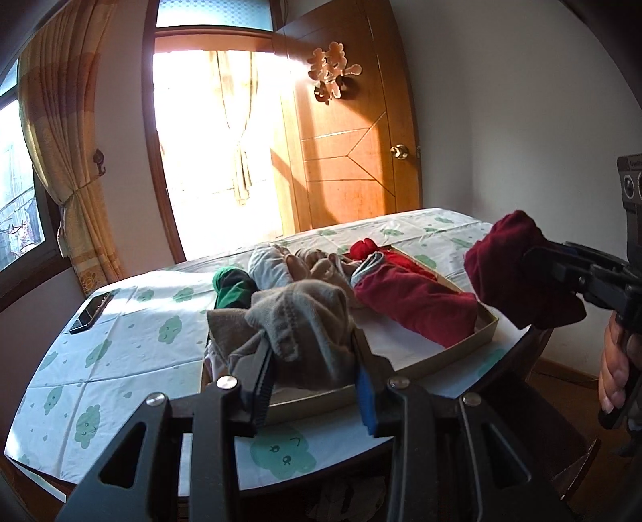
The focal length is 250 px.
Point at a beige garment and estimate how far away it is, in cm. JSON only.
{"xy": [304, 319], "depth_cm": 9.7}
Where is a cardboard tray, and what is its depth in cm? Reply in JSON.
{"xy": [288, 404], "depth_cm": 17.0}
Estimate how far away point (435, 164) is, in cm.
88.5
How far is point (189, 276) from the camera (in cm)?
49.9
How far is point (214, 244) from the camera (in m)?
2.706
